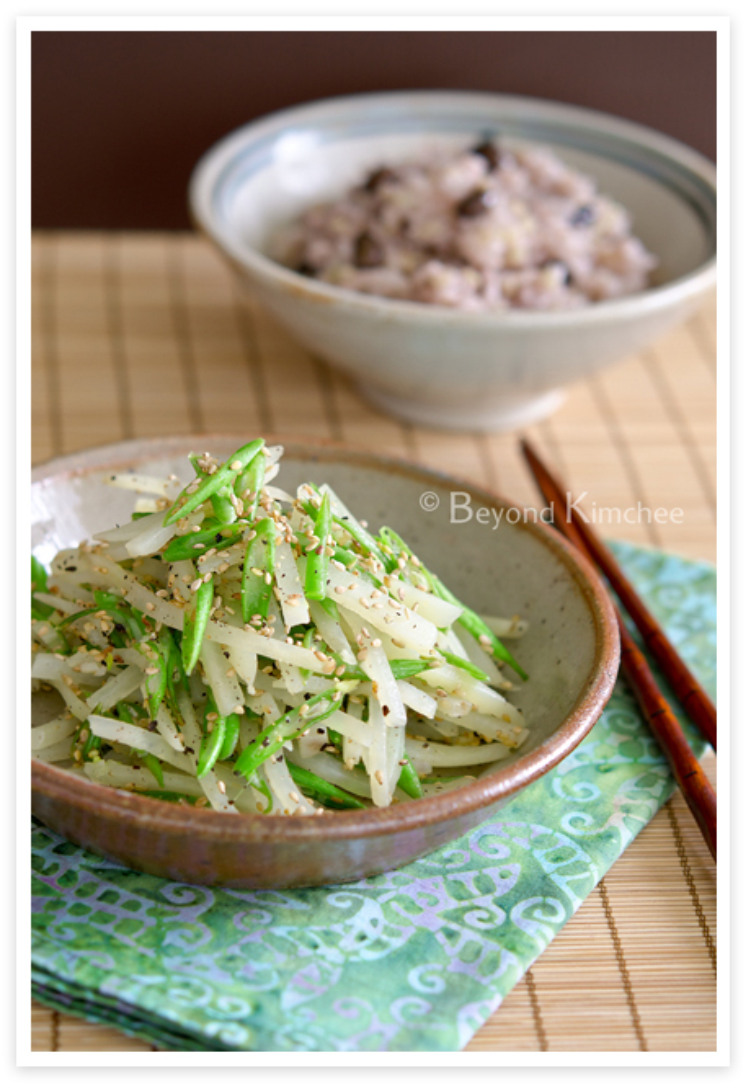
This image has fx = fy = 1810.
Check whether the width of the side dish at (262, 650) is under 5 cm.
No.

